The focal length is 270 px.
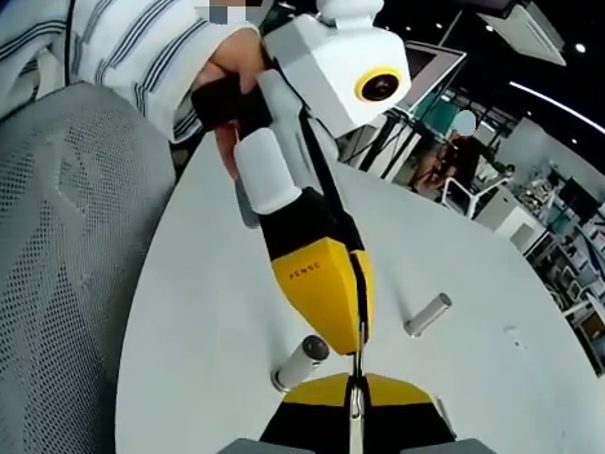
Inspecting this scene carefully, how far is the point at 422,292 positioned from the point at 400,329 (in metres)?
0.100

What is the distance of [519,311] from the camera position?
46.3 cm

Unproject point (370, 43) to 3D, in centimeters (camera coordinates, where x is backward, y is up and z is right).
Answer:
(-11.2, 9.3, 2.9)

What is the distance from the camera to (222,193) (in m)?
0.369

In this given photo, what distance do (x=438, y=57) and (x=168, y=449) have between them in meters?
0.919

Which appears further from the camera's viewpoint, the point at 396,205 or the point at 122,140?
the point at 396,205

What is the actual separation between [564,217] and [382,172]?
3.187 m

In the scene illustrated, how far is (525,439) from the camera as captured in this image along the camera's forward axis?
0.630 ft

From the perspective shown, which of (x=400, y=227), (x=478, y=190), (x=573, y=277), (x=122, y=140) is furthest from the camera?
(x=573, y=277)

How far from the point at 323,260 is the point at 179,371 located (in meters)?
0.159

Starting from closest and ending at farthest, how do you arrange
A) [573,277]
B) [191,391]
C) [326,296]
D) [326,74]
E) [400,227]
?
[326,296] → [326,74] → [191,391] → [400,227] → [573,277]

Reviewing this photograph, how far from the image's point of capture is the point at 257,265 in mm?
292

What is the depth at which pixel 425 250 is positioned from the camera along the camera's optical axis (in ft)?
1.580

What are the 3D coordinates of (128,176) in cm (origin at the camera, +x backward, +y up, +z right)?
(-25.9, 6.0, -19.6)

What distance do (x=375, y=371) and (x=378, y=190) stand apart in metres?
0.447

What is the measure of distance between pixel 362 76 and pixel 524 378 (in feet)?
1.637

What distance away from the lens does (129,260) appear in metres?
0.252

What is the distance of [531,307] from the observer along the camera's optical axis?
51.9 centimetres

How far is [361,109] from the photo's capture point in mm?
150

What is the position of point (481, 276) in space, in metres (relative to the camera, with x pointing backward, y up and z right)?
(-0.509, -0.103, 0.395)

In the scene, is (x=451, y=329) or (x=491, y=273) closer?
(x=451, y=329)

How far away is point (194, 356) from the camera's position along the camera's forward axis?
7.38 inches

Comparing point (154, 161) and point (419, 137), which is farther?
point (419, 137)
